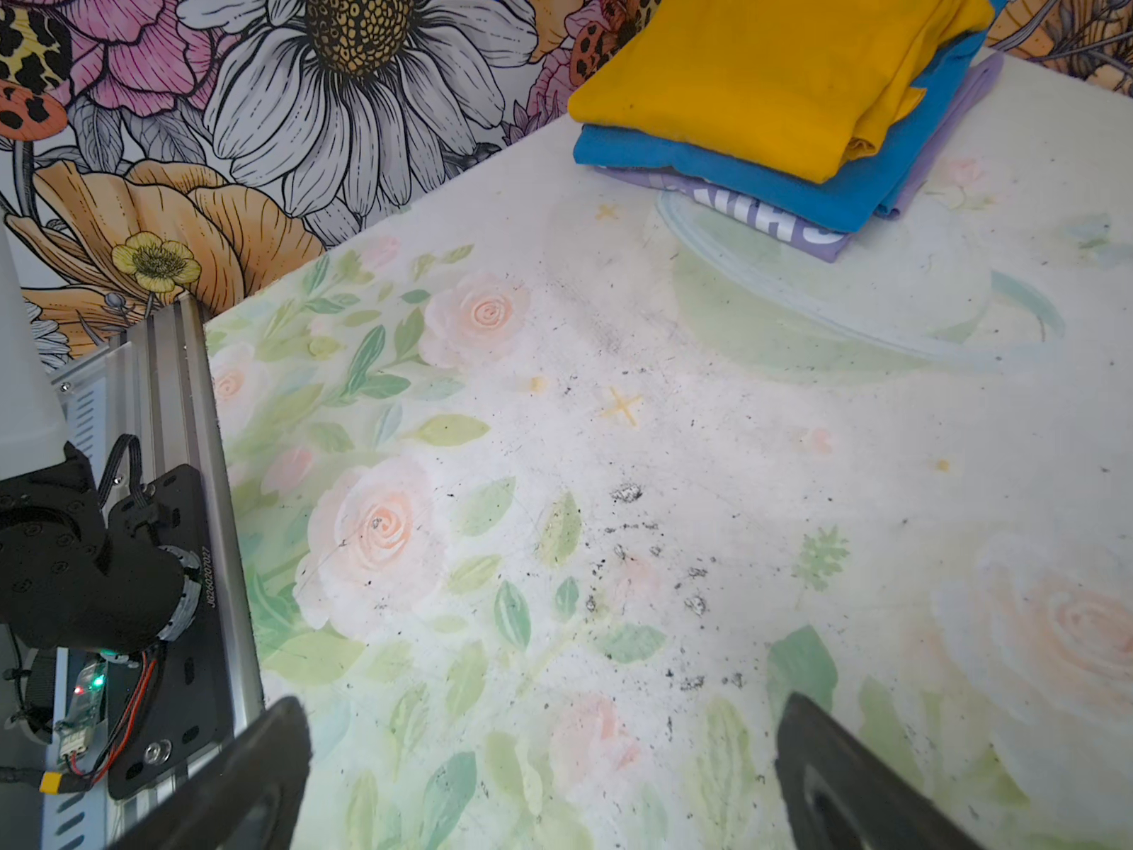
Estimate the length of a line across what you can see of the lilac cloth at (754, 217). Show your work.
Physical span ≈ 18.6 cm
Opposite edges: (623, 169), (842, 249)
Span in the image = √((842 − 623)² + (249 − 169)²) = 233 px
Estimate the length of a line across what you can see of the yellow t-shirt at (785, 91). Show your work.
Physical span ≈ 24.0 cm
Opposite edges: (577, 91), (921, 91)
Span in the image = 921 − 577 = 344 px
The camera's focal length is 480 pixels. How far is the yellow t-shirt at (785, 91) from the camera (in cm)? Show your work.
Distance from the camera = focal length × physical span / span in the image = 480 × 24.0 / 344 = 33.5 cm
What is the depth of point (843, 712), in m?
0.219
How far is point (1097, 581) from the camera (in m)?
0.220
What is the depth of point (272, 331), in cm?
43.1
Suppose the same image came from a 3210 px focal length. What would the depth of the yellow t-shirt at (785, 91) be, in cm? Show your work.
Distance from the camera = focal length × physical span / span in the image = 3210 × 24.0 / 344 = 224.0 cm
